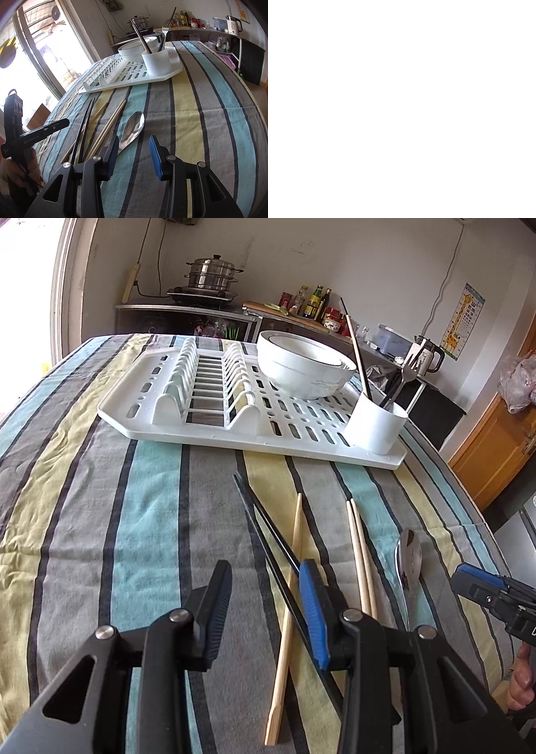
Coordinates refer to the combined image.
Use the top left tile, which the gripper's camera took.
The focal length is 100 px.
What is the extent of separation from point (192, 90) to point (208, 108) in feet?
0.19

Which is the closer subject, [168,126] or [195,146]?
[195,146]

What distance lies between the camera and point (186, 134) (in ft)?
0.45

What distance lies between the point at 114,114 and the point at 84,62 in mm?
1423

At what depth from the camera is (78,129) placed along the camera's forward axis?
0.23 metres

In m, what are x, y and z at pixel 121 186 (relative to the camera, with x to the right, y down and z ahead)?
(-0.017, 0.105, 0.118)

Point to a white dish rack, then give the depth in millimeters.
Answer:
[174,70], 222 millimeters

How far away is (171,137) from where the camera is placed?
14.5 centimetres

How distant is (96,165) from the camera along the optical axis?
2.54 inches

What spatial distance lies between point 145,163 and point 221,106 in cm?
16.8

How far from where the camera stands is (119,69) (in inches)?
14.33

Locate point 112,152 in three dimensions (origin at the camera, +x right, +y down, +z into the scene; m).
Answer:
(-0.019, 0.036, 0.086)

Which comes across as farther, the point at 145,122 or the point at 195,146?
the point at 145,122

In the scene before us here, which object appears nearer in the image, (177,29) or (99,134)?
(99,134)

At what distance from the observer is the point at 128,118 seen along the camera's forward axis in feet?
0.65

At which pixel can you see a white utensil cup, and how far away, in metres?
(157, 62), 0.214 metres

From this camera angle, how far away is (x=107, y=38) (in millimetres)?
1126

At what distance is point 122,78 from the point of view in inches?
12.12

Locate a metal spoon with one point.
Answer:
[134,126]

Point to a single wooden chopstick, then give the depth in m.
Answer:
[99, 112], 0.241 m

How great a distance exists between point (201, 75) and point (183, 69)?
5.7 centimetres
